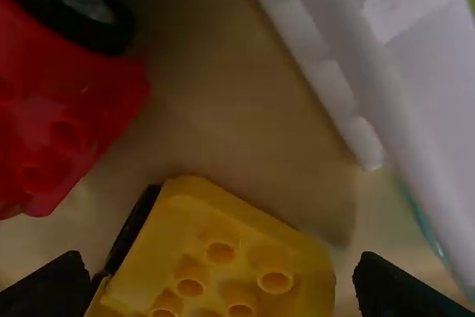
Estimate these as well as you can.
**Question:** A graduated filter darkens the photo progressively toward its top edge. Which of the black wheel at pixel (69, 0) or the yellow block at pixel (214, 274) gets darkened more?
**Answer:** the black wheel

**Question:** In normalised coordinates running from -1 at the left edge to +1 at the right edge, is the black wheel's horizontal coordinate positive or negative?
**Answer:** negative

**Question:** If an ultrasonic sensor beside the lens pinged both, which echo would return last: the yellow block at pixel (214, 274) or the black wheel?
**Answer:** the yellow block

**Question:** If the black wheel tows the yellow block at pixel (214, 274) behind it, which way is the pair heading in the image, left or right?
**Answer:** left

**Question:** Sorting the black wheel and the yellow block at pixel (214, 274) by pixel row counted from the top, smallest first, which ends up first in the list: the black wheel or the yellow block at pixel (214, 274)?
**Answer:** the black wheel

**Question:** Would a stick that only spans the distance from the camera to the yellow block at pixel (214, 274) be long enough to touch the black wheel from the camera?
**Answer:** yes

